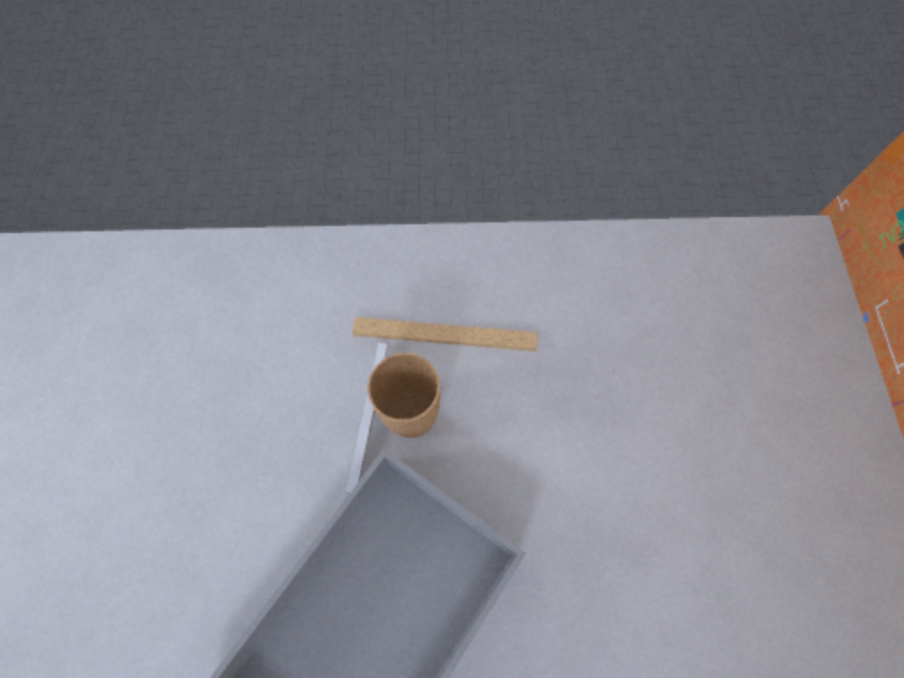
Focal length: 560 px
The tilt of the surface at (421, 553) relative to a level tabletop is 0 degrees.
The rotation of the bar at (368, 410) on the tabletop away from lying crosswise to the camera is 81 degrees.
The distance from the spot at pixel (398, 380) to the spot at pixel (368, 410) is 4.7 cm.
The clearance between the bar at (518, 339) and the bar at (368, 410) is 1.0 cm.
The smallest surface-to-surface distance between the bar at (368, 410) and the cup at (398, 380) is 1.1 cm.
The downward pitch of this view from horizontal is 67 degrees.
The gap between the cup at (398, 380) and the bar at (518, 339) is 5.5 cm.
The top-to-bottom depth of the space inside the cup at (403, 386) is 8.9 cm.
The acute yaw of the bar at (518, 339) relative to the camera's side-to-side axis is 6 degrees.
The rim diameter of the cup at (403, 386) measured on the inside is 6.1 cm.
